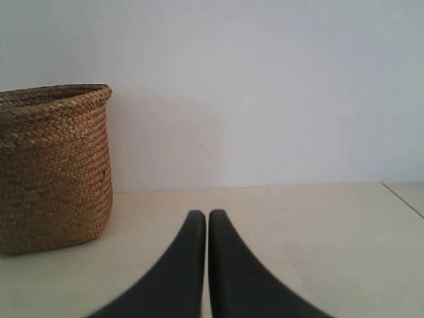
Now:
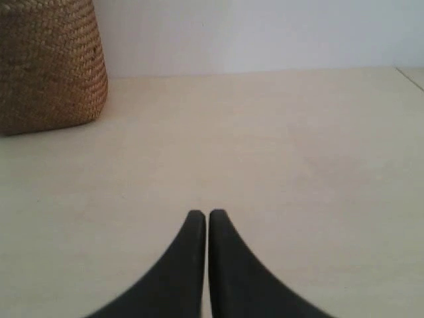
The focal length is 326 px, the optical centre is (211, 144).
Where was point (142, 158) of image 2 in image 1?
hidden
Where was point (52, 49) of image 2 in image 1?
[66, 174]
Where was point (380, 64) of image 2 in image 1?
[367, 179]
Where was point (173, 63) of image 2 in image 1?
[174, 179]
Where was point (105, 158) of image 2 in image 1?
[105, 281]
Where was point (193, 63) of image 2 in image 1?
[193, 178]
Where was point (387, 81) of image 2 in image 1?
[375, 196]
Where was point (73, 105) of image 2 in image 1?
[79, 225]
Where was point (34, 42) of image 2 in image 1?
[51, 169]
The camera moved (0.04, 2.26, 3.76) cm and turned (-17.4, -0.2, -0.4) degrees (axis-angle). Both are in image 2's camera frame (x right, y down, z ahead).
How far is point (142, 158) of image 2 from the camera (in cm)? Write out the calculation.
In image 1: hidden, so can't triangulate
Estimated depth ≈ 43.6 cm
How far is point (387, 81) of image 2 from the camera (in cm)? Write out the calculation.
In image 1: (375, 196)
Lens distortion: small
With the camera's turn undone = (375, 196) rotated by (17.4, 0.2, 0.4) degrees = (376, 97)
Parallax in y = 97 − 81 = 16 px
Pixels from centre = 97 − 144 = -47 px
Depth = (focal length × move down − pixels from centre × move ahead) / parallax = (326 × 2.26 − (-47) × 3.76) / 16 = (736.76 − (-176.72)) / 16 = 913.48 / 16 = 57.1 cm
